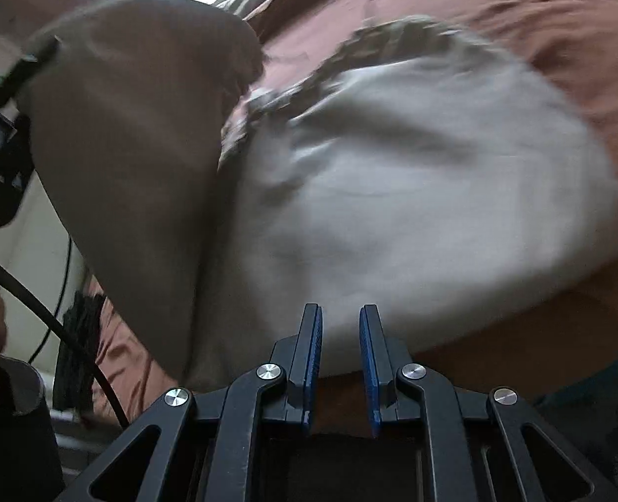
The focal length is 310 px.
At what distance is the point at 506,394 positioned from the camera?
0.057 meters

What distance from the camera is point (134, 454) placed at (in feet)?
0.162

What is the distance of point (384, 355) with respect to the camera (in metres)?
0.079

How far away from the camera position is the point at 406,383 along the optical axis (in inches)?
2.72

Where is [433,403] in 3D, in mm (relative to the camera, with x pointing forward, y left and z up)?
(61, -28, -36)

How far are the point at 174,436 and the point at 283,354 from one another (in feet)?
0.133

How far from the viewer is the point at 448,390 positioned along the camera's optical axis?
2.51 inches

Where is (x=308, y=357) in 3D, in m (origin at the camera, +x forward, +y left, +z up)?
(0.081, 0.001, -0.029)

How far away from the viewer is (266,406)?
0.069 metres

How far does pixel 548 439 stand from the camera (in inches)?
1.70

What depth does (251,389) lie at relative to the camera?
0.070m

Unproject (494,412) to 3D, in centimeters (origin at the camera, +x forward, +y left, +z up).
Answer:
(5.4, -4.2, -3.9)

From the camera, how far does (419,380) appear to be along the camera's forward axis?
68 mm
